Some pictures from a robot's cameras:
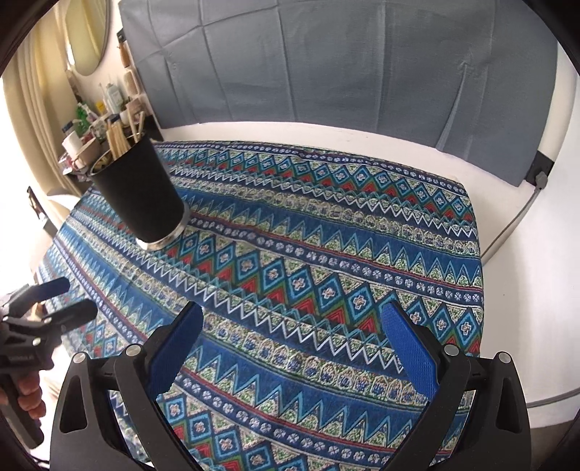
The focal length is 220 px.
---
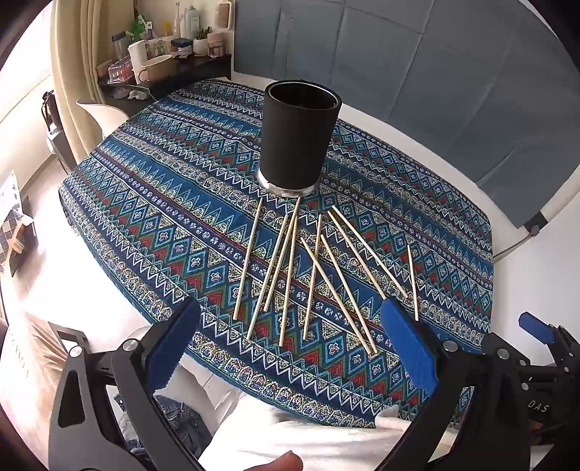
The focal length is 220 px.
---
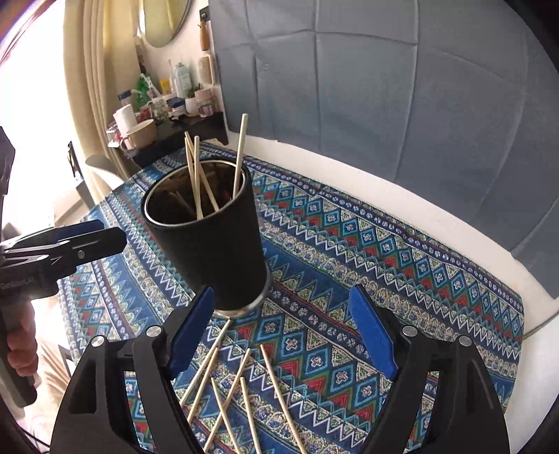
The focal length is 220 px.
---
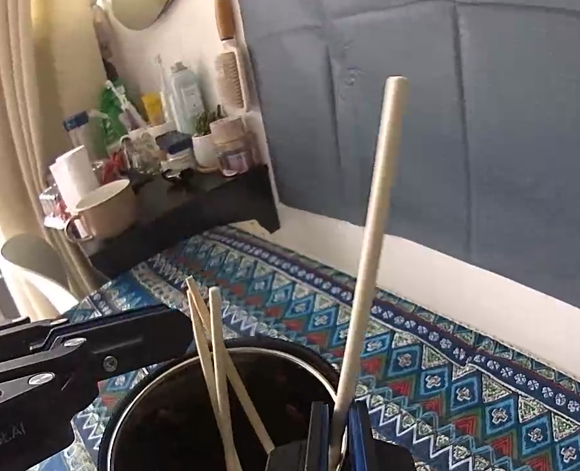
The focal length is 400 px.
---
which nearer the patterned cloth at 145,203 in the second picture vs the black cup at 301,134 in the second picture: The black cup
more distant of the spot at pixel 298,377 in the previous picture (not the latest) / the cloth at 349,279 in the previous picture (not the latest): The cloth at 349,279 in the previous picture (not the latest)
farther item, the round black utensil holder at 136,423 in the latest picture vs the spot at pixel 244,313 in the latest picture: The spot at pixel 244,313 in the latest picture
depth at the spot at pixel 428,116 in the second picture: 0.46 m
